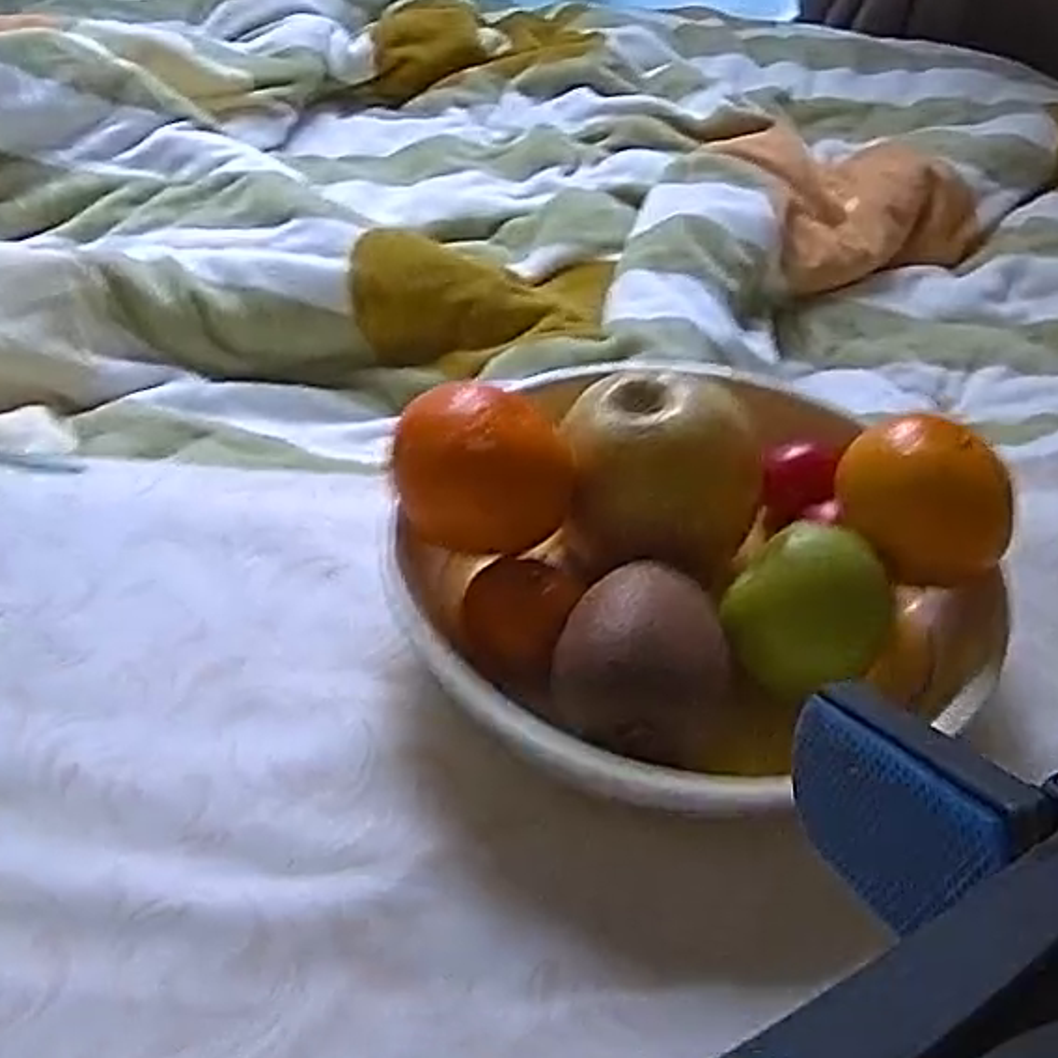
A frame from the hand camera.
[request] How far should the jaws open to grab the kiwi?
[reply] Approximately 49 millimeters.
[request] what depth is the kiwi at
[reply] Close to 364 millimeters.
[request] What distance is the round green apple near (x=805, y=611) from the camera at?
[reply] It's roughly 377 millimeters from the lens.
